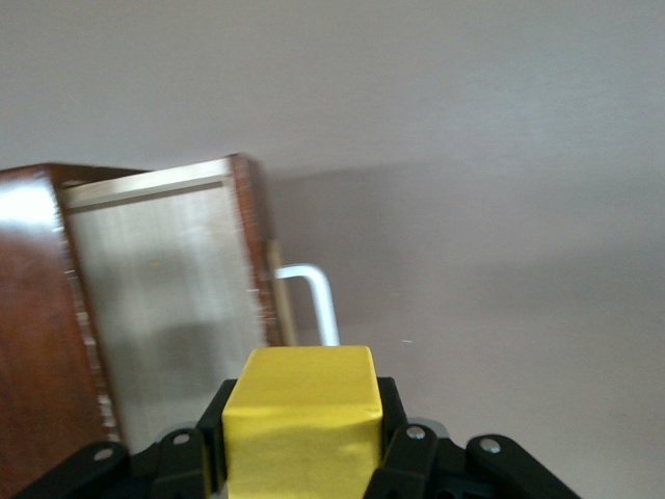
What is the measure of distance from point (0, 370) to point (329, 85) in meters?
0.351

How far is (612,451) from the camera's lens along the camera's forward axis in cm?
45.2

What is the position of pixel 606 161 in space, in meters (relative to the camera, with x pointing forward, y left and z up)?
(0.403, -0.275, 0.091)

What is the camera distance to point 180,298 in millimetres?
279

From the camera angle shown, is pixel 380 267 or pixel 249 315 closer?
pixel 249 315

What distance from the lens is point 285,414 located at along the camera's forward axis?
12.2cm

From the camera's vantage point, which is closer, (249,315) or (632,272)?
(249,315)

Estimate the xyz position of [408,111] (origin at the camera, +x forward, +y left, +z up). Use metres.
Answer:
(0.405, -0.074, 0.141)

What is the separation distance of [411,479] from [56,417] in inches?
9.91

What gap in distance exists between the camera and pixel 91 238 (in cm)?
26.5

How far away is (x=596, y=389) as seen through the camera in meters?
0.441

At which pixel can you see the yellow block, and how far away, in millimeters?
(300, 421), 121 millimeters

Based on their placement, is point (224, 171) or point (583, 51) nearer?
point (224, 171)

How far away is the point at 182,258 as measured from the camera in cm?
27.5

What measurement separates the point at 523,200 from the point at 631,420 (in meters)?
0.280

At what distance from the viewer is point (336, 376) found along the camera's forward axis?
0.458ft

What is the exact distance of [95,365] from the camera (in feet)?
0.788

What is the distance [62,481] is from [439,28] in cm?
43.6
